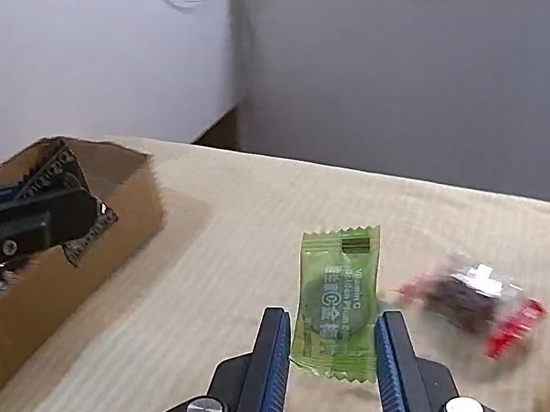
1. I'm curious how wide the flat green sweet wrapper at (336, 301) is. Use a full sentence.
The breadth of the flat green sweet wrapper at (336, 301) is about 2.2 centimetres.
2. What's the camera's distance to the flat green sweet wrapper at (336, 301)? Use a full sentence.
The distance between the lens and the flat green sweet wrapper at (336, 301) is 12.3 centimetres.
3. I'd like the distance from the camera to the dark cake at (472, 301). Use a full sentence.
Along the camera's viewing axis, the dark cake at (472, 301) is 26.7 centimetres out.
